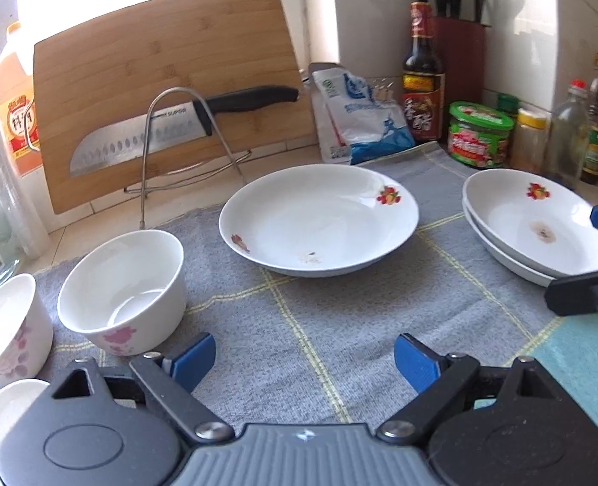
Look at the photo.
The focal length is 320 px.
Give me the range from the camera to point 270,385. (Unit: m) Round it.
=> 0.18 m.
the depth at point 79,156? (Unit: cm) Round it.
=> 30 cm.
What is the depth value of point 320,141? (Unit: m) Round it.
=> 0.45 m.
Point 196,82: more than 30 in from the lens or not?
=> No.
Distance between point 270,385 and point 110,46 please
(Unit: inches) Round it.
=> 17 in.
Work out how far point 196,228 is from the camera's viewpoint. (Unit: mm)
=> 331 mm.
